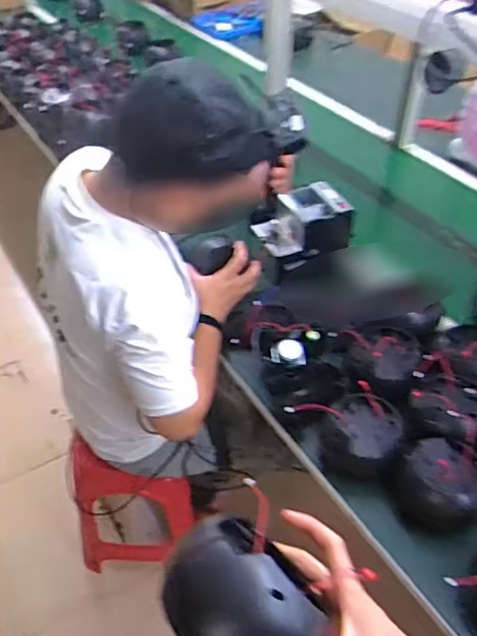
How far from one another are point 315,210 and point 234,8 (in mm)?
1463

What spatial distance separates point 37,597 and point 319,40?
2016mm

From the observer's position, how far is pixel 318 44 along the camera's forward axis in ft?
7.098

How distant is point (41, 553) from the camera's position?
150.8cm

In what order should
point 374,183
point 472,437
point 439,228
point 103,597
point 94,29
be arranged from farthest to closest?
1. point 94,29
2. point 374,183
3. point 439,228
4. point 103,597
5. point 472,437

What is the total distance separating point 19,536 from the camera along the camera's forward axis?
155.5 cm

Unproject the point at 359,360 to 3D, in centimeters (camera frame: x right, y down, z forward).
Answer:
(20.4, 7.4, 100.1)

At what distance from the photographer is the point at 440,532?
0.796m

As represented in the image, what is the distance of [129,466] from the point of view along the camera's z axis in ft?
3.838

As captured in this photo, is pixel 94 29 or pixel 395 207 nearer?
pixel 395 207

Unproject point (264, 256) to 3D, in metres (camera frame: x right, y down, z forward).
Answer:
(0.052, -0.127, 1.256)

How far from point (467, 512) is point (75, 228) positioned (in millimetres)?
713

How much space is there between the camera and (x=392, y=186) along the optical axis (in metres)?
1.710

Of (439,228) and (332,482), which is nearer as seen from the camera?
(332,482)

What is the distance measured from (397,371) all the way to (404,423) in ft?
0.421

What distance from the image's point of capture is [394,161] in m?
1.687

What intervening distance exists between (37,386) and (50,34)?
124.5 cm

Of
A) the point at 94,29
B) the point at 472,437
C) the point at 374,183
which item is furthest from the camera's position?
the point at 94,29

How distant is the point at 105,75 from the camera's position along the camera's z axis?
73.78 inches

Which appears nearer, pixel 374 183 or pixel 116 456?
pixel 116 456

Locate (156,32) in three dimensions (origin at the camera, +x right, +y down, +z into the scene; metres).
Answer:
(-0.352, -1.186, 2.533)

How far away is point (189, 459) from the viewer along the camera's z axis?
1.184 metres

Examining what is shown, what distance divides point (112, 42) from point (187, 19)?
409 millimetres
